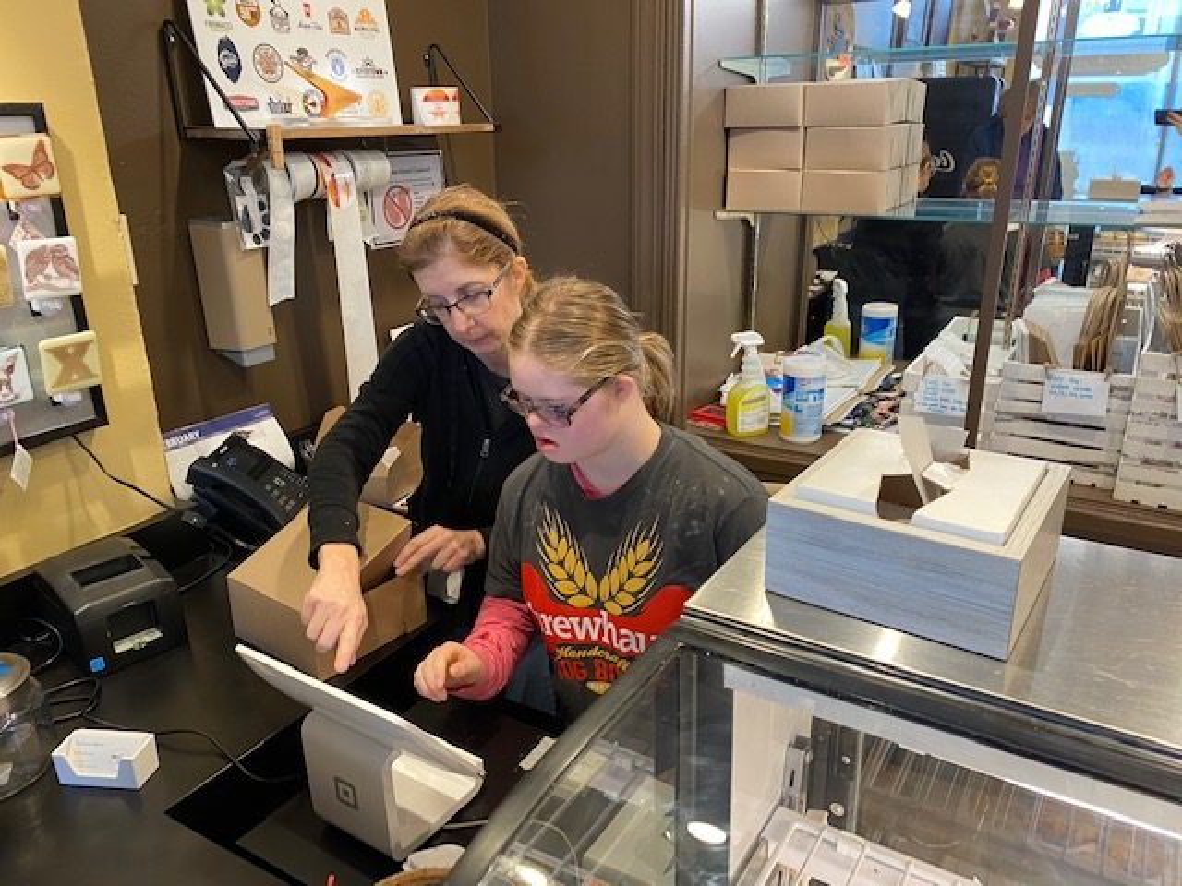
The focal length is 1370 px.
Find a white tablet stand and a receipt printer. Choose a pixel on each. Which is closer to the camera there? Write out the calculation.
White tablet stand: pixel (373, 765), depth ≈ 136.9 cm
Receipt printer: pixel (111, 604), depth ≈ 166.3 cm
Depths: 136.9 < 166.3
Closer to the camera: white tablet stand
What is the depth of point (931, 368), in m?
2.201
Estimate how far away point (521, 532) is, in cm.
161.7
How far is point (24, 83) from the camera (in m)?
1.691
